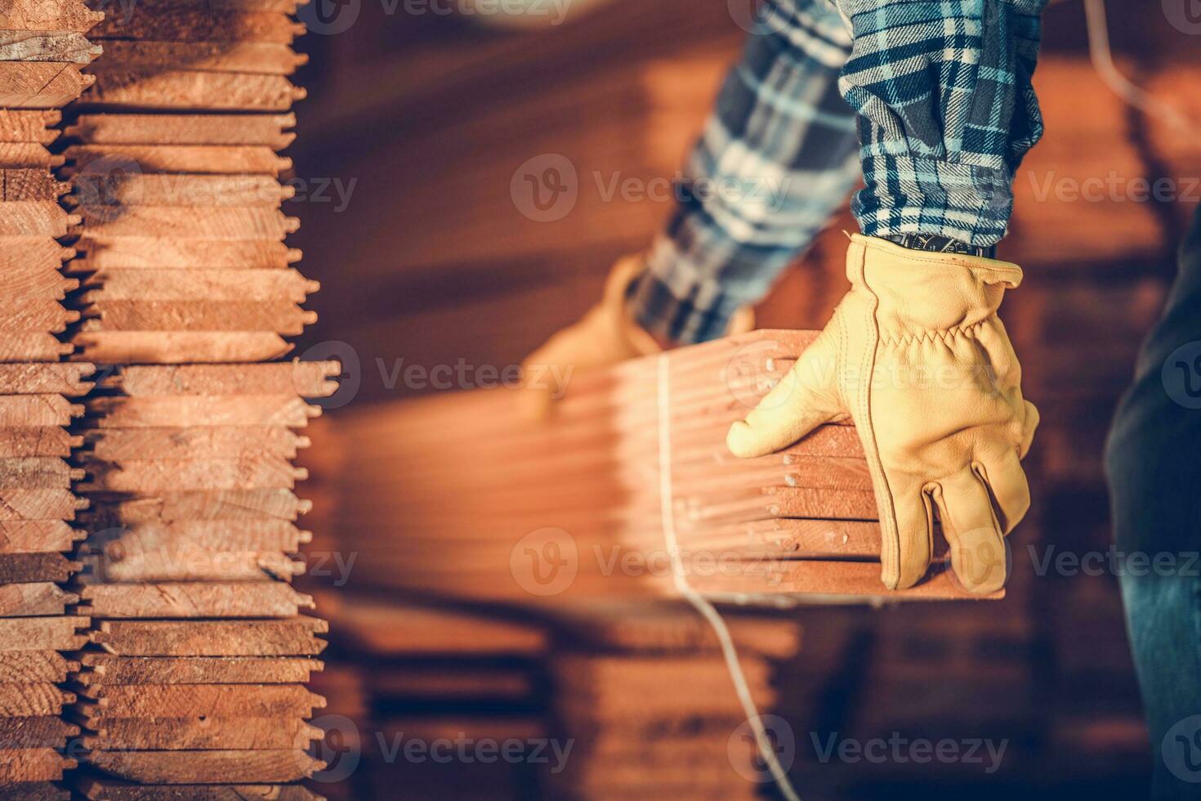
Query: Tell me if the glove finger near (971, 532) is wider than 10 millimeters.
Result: yep
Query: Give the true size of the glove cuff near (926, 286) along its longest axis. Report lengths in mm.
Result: It comes to about 91 millimeters.
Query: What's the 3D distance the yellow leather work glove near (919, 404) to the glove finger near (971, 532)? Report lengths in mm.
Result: ~89 millimeters
